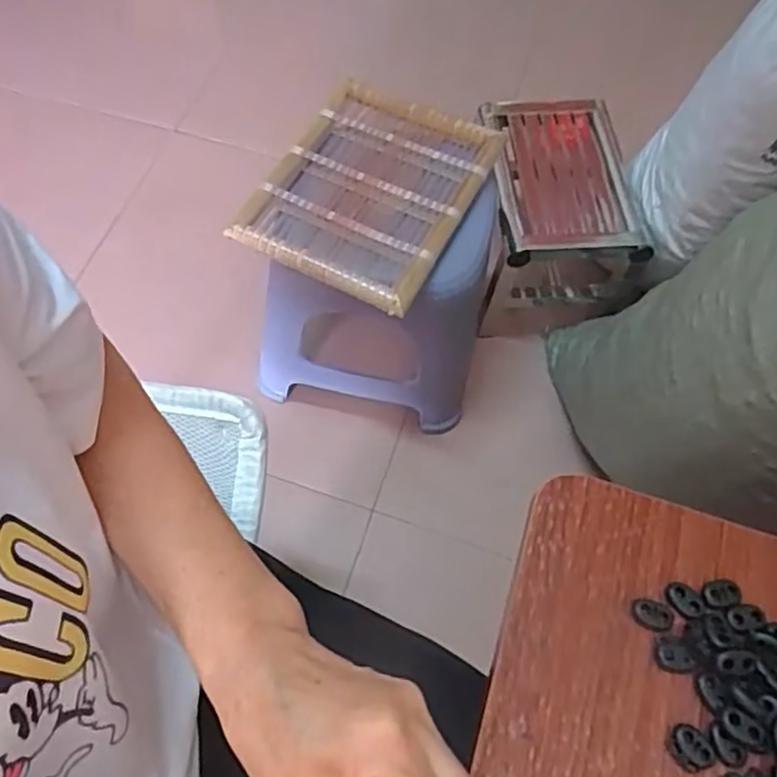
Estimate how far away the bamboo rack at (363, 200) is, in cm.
83.6
